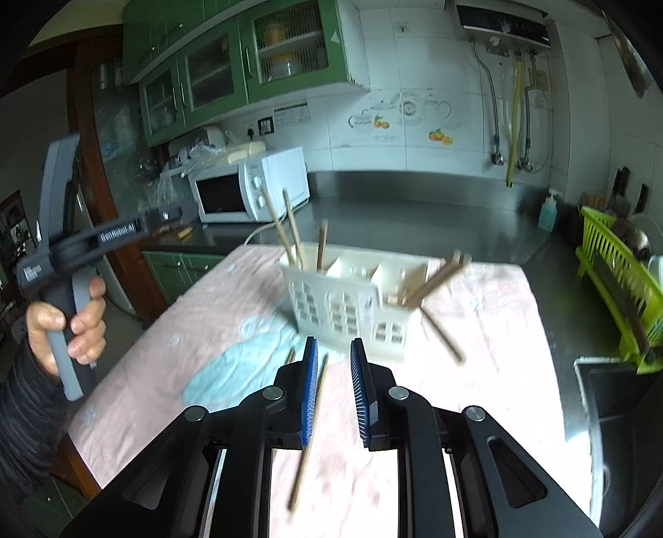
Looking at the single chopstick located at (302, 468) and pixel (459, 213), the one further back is pixel (459, 213).
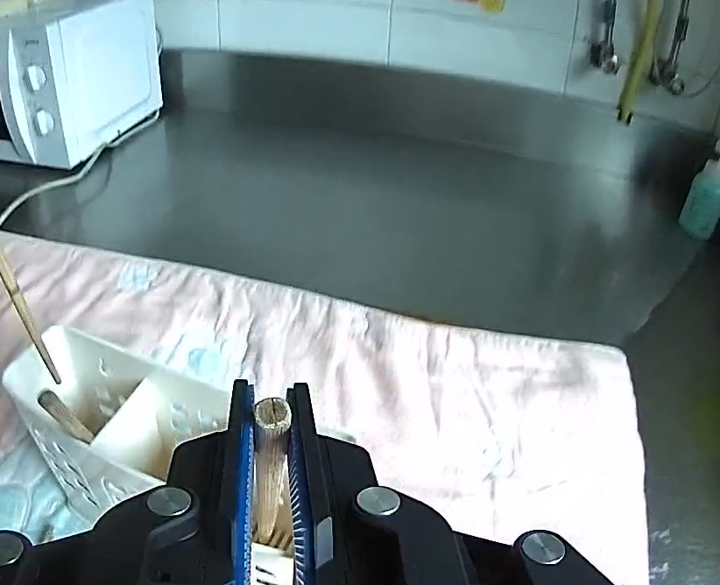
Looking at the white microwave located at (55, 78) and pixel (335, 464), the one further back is the white microwave located at (55, 78).
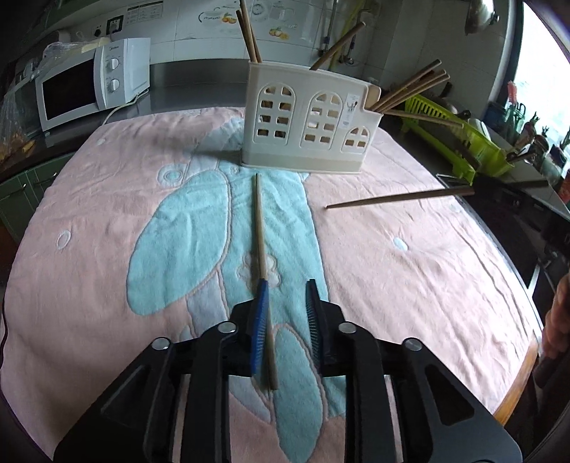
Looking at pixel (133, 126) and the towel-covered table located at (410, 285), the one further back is pixel (133, 126).
